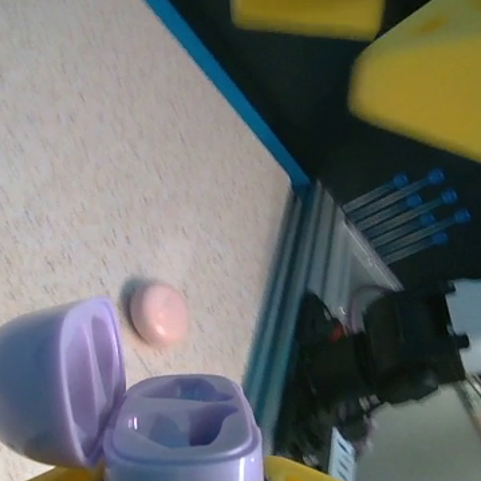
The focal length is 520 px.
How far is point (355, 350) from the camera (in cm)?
46.5
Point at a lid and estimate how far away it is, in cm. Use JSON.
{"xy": [52, 374], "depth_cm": 6.9}
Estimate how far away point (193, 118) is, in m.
0.543
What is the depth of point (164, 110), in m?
0.509
